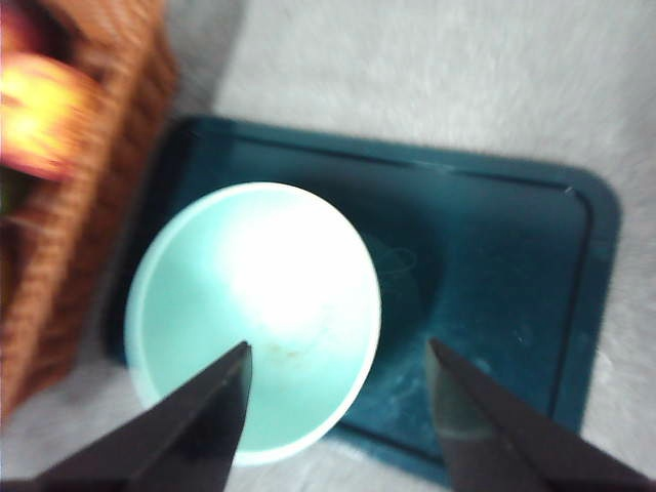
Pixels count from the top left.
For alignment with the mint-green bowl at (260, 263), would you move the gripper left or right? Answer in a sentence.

The lateral correction needed for the mint-green bowl at (260, 263) is to the left.

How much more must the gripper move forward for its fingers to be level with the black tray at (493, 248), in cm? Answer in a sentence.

To be level with the black tray at (493, 248), the gripper must still advance 11.3 cm.

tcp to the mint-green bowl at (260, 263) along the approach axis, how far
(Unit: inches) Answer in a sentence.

The approach-axis offset between the TCP and the mint-green bowl at (260, 263) is 5.3 in.

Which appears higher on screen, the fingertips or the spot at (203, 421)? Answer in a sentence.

In the shot, the fingertips appear higher than the spot at (203, 421).

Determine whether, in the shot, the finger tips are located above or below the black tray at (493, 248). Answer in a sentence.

In the shot, the finger tips are below the black tray at (493, 248).

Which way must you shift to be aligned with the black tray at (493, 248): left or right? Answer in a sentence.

In this image, the black tray at (493, 248) sits on the gripper's right.

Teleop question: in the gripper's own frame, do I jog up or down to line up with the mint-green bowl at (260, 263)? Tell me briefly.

The gripper should go down.

